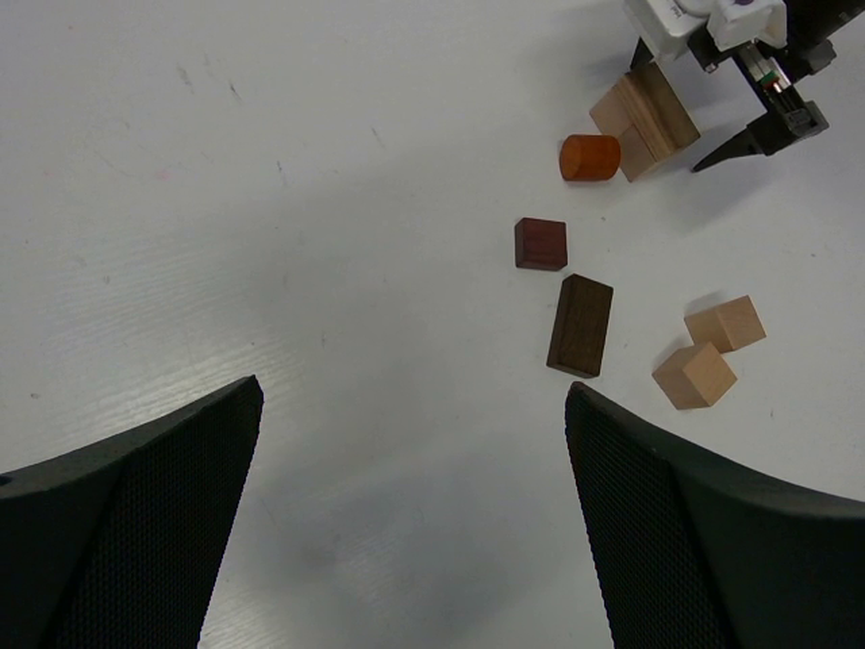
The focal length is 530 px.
Dragging the long dark brown block at pixel (x=580, y=325) to the left in the image: toward the centre or away from the centre? toward the centre
If this photo were rotated 180 degrees, which side would the long dark brown block at pixel (x=580, y=325) be on, left or right? left
